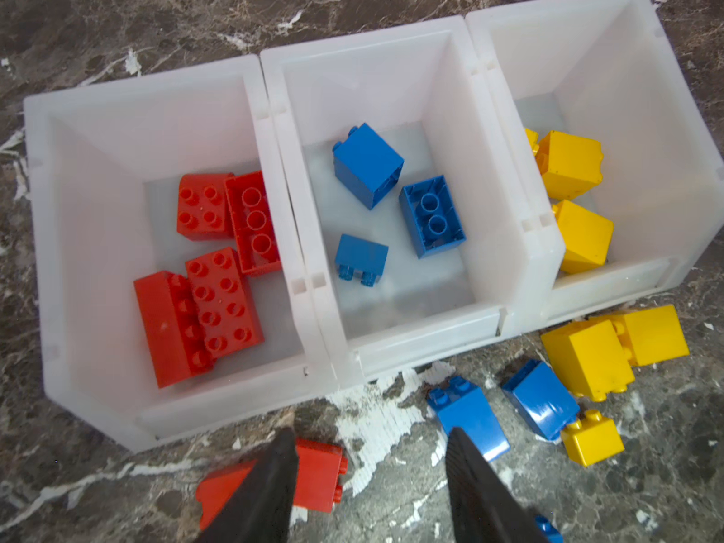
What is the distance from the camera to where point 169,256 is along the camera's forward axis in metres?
0.226

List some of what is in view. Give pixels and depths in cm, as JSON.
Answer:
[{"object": "legos", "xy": [367, 164], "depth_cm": 20.7}]

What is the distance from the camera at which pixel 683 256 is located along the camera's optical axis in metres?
0.189

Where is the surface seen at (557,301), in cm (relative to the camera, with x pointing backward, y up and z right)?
(-18.8, -1.8, 12.3)

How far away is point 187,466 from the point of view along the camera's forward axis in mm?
206

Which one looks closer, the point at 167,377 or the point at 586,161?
the point at 167,377

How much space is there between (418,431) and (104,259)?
21.9 centimetres

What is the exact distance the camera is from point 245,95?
18.0cm

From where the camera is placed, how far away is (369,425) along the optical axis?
213 mm

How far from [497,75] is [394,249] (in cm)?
12.0

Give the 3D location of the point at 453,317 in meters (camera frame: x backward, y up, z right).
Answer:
(-0.185, -0.027, 0.056)

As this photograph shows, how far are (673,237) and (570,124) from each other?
114 mm

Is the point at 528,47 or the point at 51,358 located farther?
the point at 528,47

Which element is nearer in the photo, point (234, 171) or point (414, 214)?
point (414, 214)

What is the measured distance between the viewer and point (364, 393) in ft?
0.711

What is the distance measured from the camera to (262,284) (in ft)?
0.740

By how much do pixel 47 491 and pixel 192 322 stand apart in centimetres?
13.8

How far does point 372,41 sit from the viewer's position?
17.2 centimetres
